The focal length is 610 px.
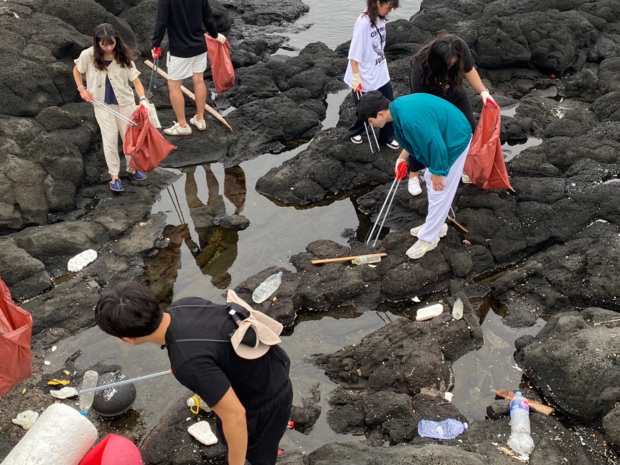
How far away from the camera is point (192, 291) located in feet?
20.9

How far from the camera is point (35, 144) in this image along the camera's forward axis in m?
7.58

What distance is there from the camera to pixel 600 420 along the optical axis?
4.76 meters

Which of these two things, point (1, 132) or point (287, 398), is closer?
point (287, 398)

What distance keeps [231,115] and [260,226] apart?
2.73 m

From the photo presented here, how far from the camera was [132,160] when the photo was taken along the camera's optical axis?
7355mm

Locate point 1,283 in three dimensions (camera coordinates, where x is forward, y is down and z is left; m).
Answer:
(4.55, 0.37, 2.30)

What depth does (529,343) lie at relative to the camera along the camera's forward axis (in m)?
5.49

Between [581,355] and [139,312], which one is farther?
[581,355]

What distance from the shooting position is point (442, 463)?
4.04m

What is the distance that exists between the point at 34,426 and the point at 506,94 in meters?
8.49

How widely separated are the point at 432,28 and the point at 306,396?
334 inches

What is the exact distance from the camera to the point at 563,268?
617cm

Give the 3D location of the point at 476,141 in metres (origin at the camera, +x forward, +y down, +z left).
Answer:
(6.51, -0.99, -1.80)

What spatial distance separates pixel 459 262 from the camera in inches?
247

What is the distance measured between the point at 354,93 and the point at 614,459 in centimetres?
566

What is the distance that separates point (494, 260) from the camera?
6.53m

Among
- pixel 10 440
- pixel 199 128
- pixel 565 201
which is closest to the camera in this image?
pixel 10 440

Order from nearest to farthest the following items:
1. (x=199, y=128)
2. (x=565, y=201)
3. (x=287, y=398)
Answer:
(x=287, y=398) → (x=565, y=201) → (x=199, y=128)

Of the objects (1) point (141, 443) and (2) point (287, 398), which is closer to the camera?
(2) point (287, 398)

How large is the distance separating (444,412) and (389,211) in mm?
2804

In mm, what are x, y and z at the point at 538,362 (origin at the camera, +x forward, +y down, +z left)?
(5075, 1073, -1890)

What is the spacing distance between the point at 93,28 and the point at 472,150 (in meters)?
6.96
